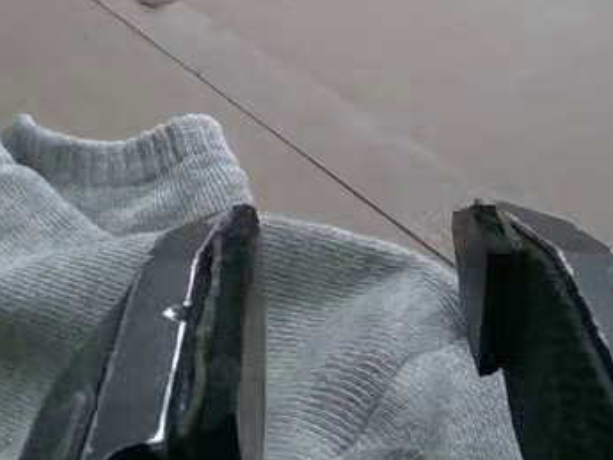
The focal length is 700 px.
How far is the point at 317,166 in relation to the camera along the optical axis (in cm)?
17.8

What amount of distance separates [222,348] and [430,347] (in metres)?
0.052

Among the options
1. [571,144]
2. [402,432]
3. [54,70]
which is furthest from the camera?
[54,70]

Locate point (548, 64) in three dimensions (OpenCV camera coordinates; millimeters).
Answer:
(66, -45, 187)

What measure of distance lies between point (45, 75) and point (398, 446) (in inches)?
6.82

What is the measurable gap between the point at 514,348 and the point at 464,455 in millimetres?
22

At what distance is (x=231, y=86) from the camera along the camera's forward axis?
0.662 ft

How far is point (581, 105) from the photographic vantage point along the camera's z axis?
0.177 metres

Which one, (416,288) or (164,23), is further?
(164,23)

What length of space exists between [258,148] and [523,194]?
0.068m

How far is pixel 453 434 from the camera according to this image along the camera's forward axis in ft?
0.340

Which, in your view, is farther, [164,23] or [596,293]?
[164,23]

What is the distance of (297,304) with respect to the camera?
131mm

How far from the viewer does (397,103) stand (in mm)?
188

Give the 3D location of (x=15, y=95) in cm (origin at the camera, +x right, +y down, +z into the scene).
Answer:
(-9.4, -4.3, 21.8)

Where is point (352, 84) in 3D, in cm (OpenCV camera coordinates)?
(1.3, -4.1, 19.5)

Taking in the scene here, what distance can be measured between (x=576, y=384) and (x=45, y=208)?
125mm

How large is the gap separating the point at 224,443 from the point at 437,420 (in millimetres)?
49

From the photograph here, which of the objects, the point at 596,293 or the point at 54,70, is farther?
the point at 54,70

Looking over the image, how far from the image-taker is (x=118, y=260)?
129 mm

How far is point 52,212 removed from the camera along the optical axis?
0.518 ft

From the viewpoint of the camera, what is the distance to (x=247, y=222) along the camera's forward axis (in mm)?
90

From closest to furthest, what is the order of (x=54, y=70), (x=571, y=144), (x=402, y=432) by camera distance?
(x=402, y=432)
(x=571, y=144)
(x=54, y=70)
